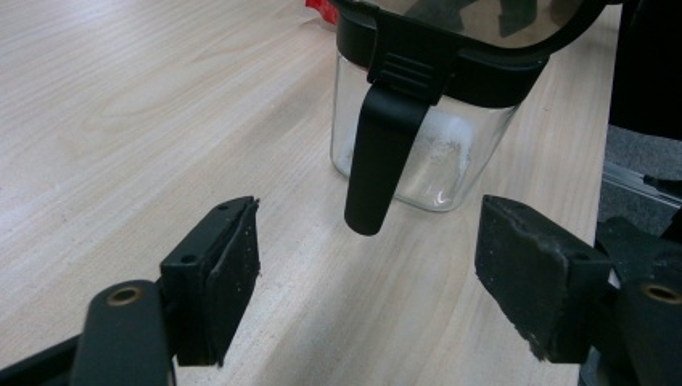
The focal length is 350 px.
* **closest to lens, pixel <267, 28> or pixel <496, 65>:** pixel <496, 65>
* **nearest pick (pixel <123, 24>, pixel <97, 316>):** pixel <97, 316>
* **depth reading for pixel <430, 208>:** 16.9 cm
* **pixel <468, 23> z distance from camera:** 9.6 cm
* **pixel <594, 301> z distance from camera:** 6.7 cm
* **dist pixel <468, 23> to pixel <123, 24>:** 27.5 cm
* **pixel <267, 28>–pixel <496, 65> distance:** 22.1 cm
